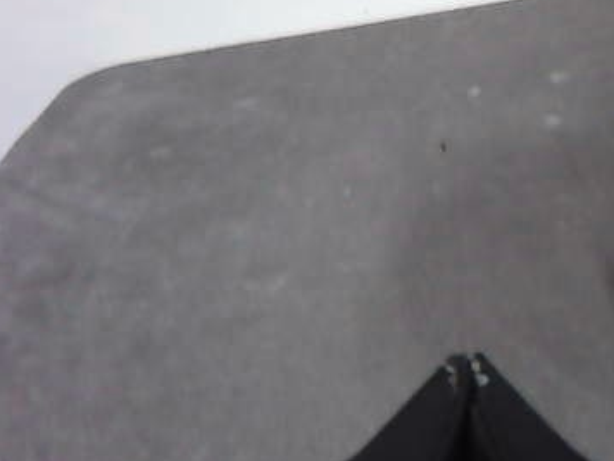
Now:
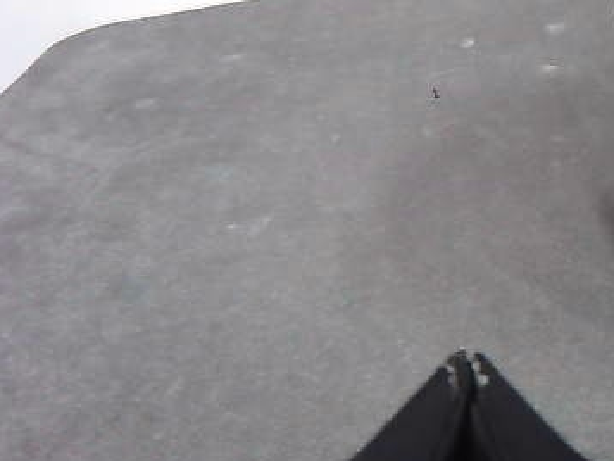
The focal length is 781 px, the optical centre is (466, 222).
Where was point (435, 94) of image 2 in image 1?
[443, 147]
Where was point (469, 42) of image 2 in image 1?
[475, 91]
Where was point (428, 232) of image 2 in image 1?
[440, 294]
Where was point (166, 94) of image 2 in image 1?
[181, 141]
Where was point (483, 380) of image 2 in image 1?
on the gripper
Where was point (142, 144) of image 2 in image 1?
[159, 195]
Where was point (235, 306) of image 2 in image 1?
[256, 370]
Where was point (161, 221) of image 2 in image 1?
[181, 279]
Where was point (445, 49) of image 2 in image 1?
[452, 98]
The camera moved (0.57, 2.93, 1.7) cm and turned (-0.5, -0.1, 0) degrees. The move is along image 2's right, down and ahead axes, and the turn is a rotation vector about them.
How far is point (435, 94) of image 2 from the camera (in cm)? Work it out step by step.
In image 1: (443, 147)
Lens distortion: small
Corrected for the turn = (443, 147) rotated by (0.5, 0.1, 0) degrees = (444, 140)
Shift in y = 140 - 94 = 46 px
Pixels from centre = 140 - 222 = -82 px
Depth = (focal length * move down - pixels from centre * move ahead) / shift = (781 * 2.93 - (-82) * 1.7) / 46 = (2288.33 - (-139.4)) / 46 = 2427.73 / 46 = 52.8 cm
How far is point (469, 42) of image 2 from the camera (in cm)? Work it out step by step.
In image 1: (475, 91)
Lens distortion: small
Corrected for the turn = (475, 91) rotated by (0.5, 0.1, 0) degrees = (476, 84)
Shift in y = 84 - 42 = 42 px
Pixels from centre = 84 - 222 = -138 px
Depth = (focal length * move down - pixels from centre * move ahead) / shift = (781 * 2.93 - (-138) * 1.7) / 42 = (2288.33 - (-234.6)) / 42 = 2522.93 / 42 = 60.1 cm
